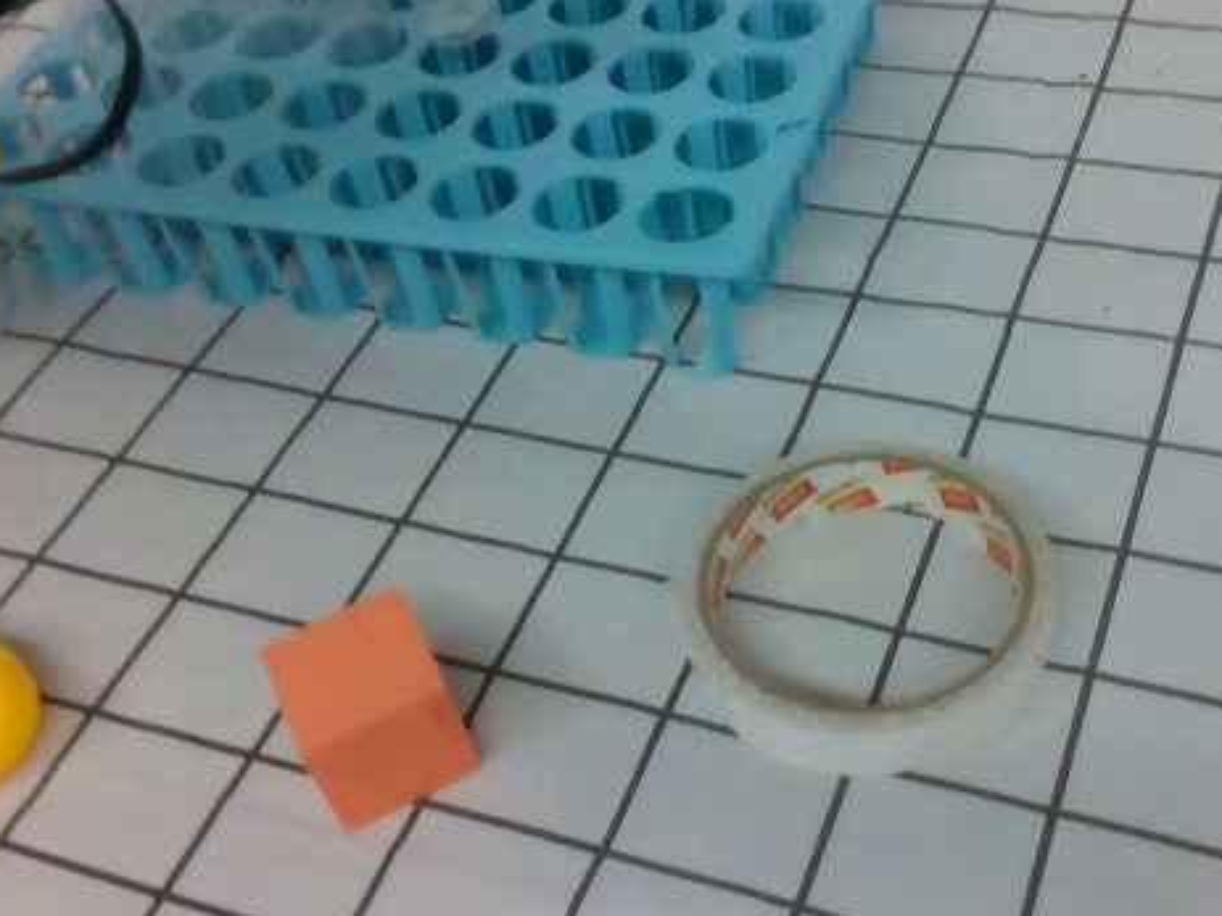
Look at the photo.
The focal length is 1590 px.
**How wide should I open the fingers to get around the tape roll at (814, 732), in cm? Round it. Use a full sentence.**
The physical width of the tape roll at (814, 732) comes out to 9cm.

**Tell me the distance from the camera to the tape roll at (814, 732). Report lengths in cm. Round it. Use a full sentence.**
From where the picture was taken, the tape roll at (814, 732) is about 37cm away.

